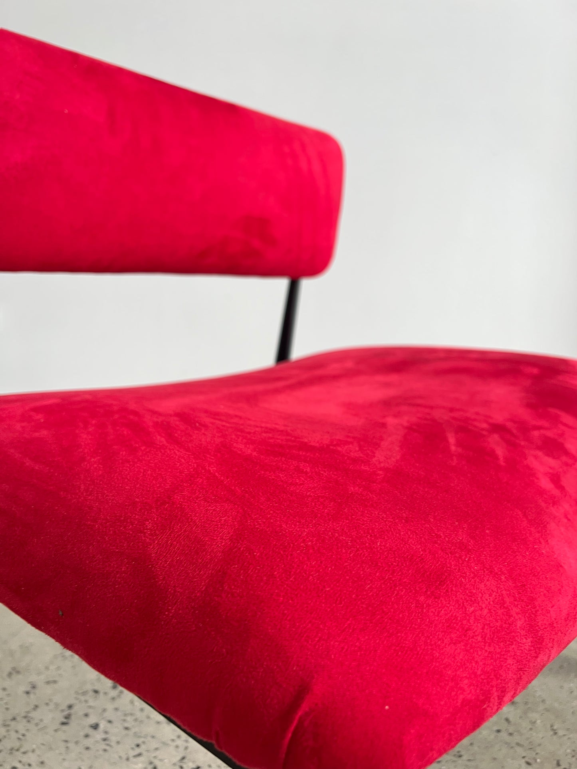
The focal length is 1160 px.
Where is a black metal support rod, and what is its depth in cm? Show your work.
Position in the image: (288, 322)
Opposite edges: (281, 362), (294, 279)
Span in the image = √((294 − 281)² + (362 − 279)²) = 84 px
Actual span ≈ 10.0 cm
Distance = focal length × actual span / span in the image = 1160 × 10.0 / 84 = 138.1 cm
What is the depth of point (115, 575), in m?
0.785
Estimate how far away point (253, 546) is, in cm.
78.3
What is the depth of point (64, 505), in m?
0.825
